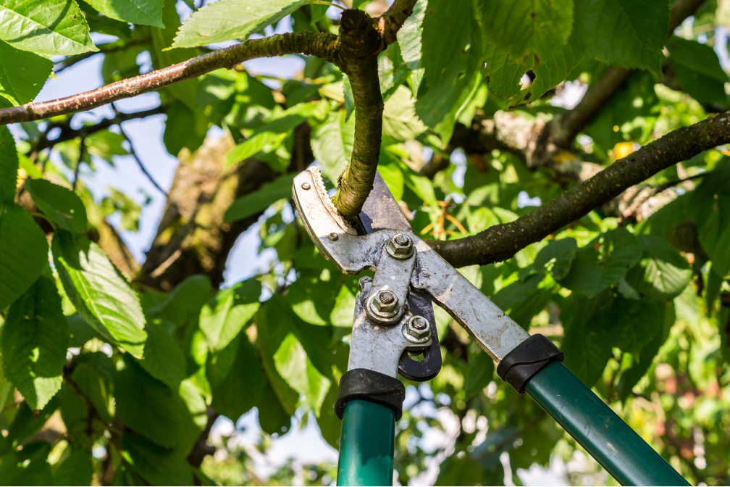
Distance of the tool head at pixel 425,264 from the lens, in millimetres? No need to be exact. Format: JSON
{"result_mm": 467}
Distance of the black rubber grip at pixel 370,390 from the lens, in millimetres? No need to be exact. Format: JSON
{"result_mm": 399}
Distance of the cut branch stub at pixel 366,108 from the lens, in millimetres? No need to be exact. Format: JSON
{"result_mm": 392}
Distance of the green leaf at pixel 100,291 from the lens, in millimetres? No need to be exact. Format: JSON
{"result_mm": 570}
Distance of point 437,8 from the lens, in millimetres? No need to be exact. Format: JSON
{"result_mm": 420}
